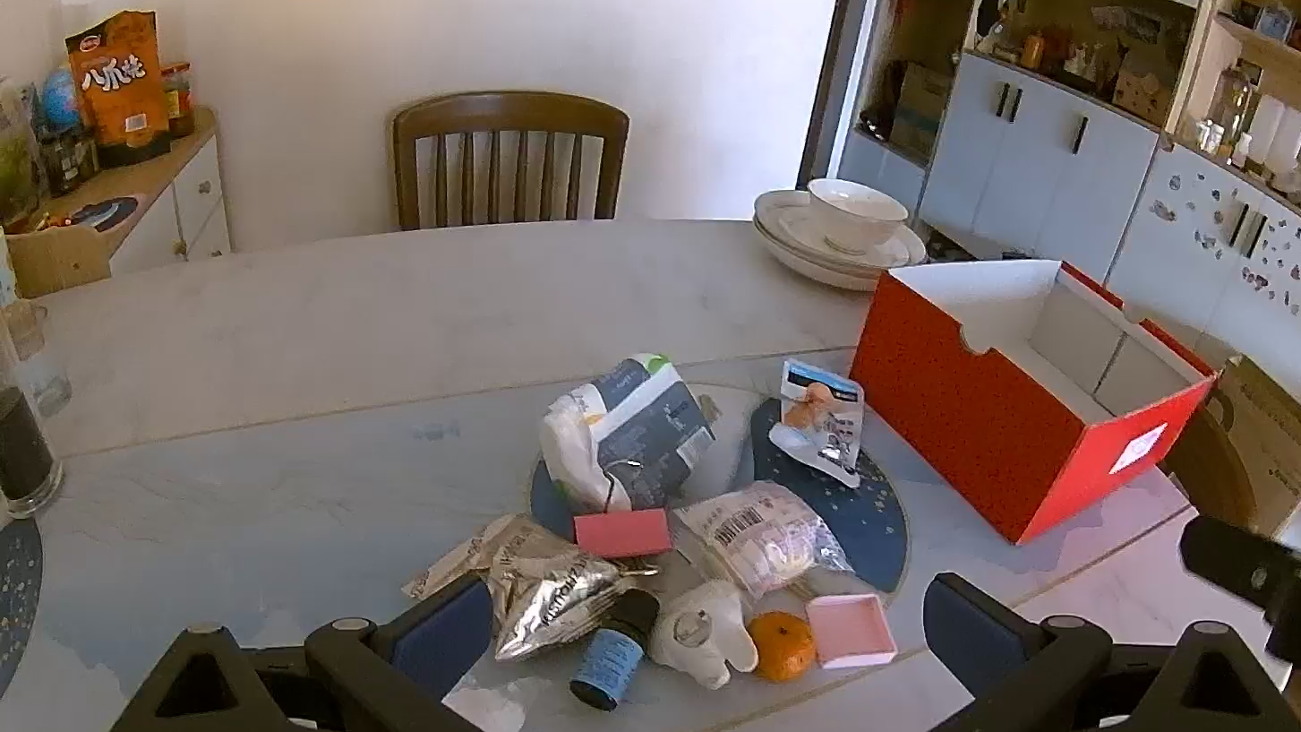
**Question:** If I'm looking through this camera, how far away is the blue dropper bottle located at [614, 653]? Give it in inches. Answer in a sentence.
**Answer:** The blue dropper bottle located at [614, 653] appears at a camera distance of 11.9 inches.

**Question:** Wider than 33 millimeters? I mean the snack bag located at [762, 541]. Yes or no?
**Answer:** Yes.

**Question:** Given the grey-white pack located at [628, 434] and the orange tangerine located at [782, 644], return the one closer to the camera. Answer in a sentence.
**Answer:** Of the grey-white pack located at [628, 434] and the orange tangerine located at [782, 644], the shallower in depth is the orange tangerine.

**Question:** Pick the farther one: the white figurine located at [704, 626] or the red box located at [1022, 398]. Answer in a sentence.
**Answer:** Between the white figurine located at [704, 626] and the red box located at [1022, 398], the object deeper in the scene is the red box.

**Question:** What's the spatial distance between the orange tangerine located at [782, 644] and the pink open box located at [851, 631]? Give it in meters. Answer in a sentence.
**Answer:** The vector from the orange tangerine located at [782, 644] to the pink open box located at [851, 631] has a length of 0.056 meters.

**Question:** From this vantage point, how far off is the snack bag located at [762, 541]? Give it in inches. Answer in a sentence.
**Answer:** From where the picture was taken, the snack bag located at [762, 541] is about 13.6 inches away.

